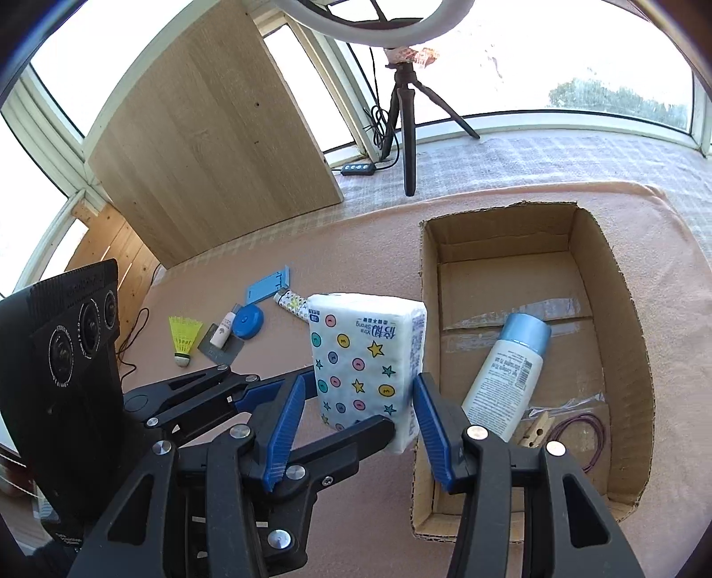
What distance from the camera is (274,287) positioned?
0.374m

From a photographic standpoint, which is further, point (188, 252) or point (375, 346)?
point (188, 252)

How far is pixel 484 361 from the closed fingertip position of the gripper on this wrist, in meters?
0.141

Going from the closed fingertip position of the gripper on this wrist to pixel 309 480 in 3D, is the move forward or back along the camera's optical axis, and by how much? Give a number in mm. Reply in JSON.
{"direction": "back", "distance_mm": 53}

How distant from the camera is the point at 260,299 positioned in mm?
378

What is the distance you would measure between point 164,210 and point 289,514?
0.641m

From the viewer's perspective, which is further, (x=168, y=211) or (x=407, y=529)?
(x=168, y=211)

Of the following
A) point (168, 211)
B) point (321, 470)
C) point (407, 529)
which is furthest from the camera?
point (168, 211)

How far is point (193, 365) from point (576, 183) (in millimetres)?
632

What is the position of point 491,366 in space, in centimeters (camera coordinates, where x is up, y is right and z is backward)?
(-4.4, 10.3, -19.0)

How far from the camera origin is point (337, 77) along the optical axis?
1.019ft

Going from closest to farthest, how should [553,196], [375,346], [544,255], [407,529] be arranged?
[375,346]
[407,529]
[544,255]
[553,196]

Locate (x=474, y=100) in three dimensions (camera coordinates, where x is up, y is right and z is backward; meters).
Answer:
(0.386, 0.216, -0.365)

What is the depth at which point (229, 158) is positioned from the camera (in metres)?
0.374

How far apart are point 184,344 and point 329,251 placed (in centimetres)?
27.7

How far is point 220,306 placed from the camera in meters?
0.421

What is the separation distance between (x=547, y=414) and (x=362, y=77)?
1.694 ft

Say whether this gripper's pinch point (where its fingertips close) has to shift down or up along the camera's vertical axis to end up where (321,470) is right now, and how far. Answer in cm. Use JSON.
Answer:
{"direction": "down", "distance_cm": 2.1}

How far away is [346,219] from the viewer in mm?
386

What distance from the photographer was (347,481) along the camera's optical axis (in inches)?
8.47

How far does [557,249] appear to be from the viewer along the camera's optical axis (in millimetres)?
228

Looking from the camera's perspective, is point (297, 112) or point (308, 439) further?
point (297, 112)

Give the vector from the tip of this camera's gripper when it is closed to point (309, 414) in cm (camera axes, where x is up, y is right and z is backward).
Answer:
(-7.2, -5.0, -13.5)

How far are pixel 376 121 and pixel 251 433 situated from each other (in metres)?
0.452

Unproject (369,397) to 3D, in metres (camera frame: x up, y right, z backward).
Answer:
(-0.039, 0.005, -0.118)

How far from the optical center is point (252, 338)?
0.351 metres

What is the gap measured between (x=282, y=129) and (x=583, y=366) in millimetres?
466
